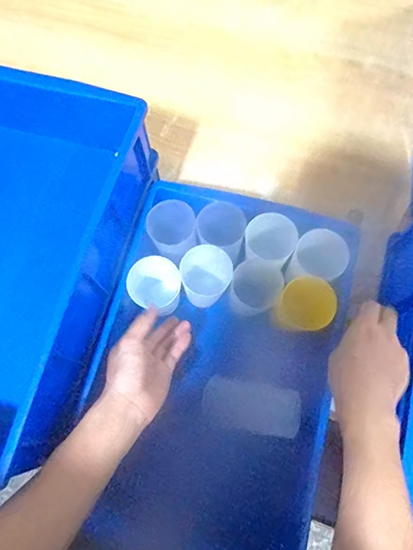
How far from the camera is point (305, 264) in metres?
0.500

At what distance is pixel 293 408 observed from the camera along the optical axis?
475mm

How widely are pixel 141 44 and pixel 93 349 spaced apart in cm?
53.5

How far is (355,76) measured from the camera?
677 mm

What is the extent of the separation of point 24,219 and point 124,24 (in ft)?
1.380

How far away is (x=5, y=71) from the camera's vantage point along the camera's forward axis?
45.1cm

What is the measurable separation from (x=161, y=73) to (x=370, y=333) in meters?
0.546

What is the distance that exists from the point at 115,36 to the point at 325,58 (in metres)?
0.361

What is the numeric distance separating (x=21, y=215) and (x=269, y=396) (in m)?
0.382

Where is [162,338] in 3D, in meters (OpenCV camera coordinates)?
(-0.054, 0.078, 0.502)

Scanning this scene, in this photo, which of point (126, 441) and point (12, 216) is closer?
point (126, 441)

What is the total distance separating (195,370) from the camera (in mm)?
537

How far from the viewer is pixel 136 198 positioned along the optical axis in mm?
518

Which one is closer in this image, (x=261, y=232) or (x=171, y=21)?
(x=261, y=232)

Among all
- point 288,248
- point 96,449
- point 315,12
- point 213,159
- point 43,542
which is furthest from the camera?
point 315,12

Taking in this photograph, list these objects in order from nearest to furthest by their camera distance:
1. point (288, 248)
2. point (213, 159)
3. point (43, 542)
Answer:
point (43, 542) → point (288, 248) → point (213, 159)

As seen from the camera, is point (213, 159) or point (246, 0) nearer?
point (213, 159)

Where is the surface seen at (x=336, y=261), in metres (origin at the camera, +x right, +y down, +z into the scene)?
(0.155, -0.017, 0.486)

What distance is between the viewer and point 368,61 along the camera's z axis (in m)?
0.682

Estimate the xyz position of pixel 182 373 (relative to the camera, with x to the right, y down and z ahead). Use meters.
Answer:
(-0.031, 0.130, 0.537)

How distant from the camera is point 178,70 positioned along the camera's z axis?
69.4 cm

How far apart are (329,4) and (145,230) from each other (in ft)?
1.842

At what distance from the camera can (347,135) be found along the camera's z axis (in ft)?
2.138
